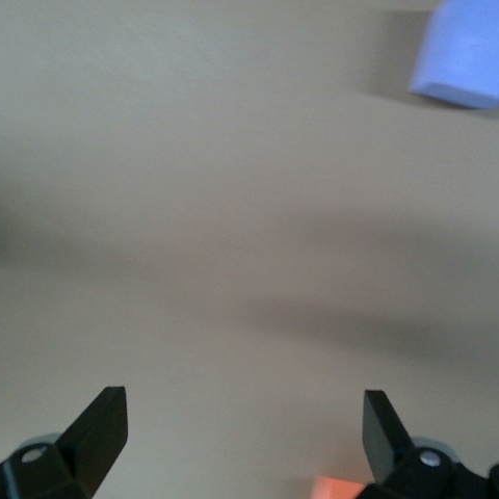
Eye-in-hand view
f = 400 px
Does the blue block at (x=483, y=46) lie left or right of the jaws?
right
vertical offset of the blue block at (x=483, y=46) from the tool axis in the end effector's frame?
180 mm up
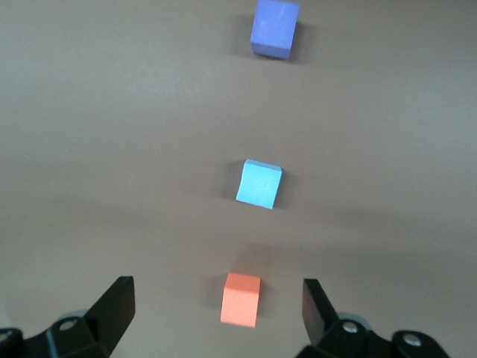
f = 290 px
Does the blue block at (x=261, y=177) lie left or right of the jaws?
right
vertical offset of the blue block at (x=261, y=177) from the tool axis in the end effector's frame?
31 mm up
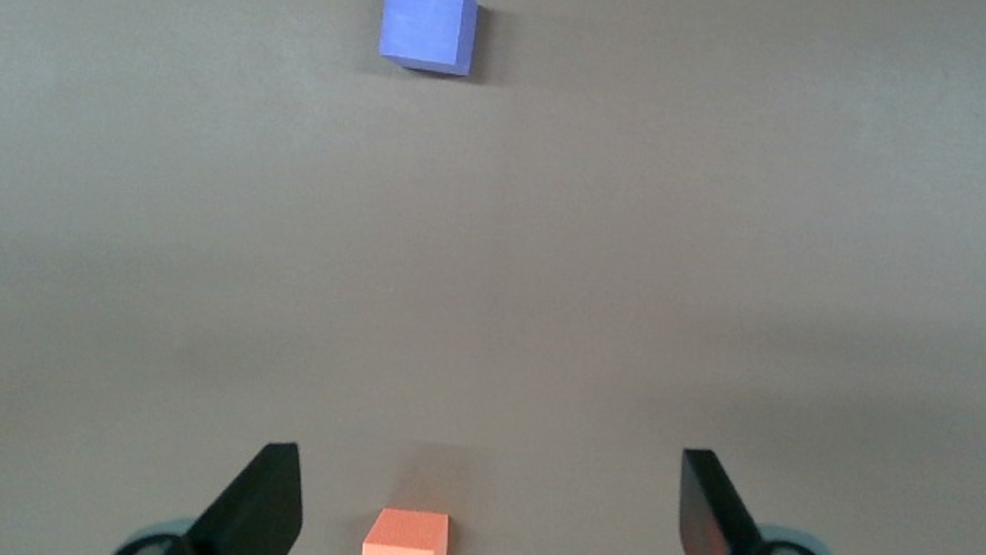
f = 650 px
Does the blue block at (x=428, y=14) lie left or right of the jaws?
left
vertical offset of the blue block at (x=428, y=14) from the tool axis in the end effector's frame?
179 mm up
